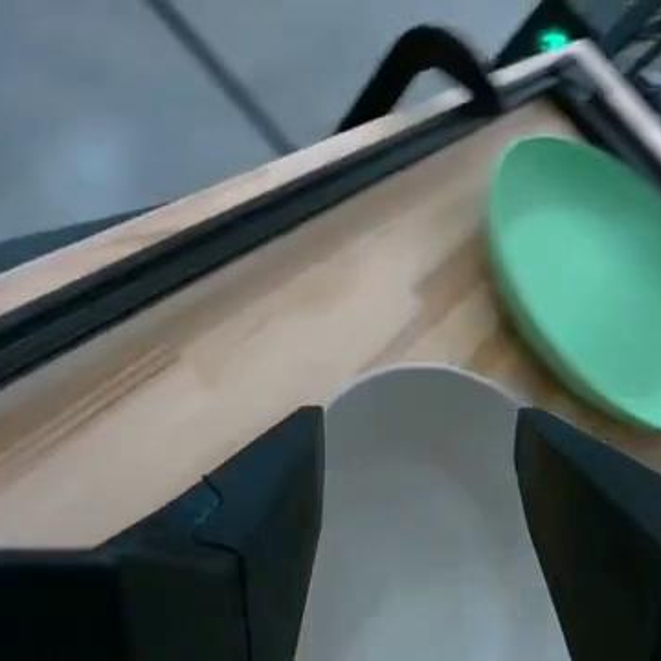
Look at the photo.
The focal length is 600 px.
How far am I from the white bowl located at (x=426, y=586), measured at the fingertips in millimetres?

202 mm

